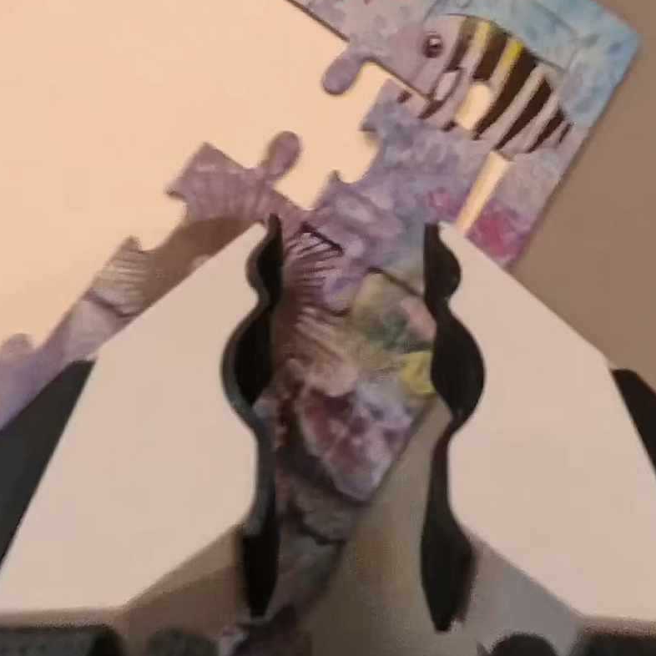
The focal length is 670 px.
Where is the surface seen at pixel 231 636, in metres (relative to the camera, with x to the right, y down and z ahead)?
(-0.021, 0.068, 0.157)

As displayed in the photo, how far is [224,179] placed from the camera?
0.169 metres

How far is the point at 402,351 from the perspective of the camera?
0.171 meters

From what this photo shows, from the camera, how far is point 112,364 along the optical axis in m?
0.095

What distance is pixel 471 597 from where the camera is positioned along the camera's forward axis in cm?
7.4

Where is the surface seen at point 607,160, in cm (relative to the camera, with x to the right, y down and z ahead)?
(8.0, -4.9, 18.8)

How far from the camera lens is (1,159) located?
16.1 centimetres

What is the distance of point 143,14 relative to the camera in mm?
172

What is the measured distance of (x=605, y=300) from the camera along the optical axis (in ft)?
0.597

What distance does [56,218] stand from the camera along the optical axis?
0.162 m

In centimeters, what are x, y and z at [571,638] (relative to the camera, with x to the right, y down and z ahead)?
(2.3, 2.9, 6.4)

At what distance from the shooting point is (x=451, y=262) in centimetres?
11.7
